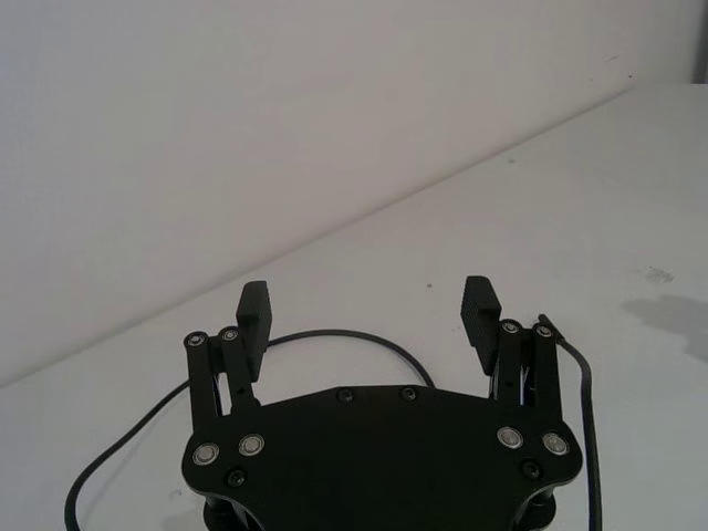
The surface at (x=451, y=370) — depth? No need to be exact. Roughly 0.28 m.
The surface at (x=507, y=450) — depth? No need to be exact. Roughly 0.09 m.
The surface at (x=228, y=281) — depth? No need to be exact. Roughly 0.44 m.
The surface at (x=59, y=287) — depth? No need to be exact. Roughly 0.37 m.
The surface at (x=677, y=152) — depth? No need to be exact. Roughly 0.42 m.
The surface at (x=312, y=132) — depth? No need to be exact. Roughly 0.42 m.
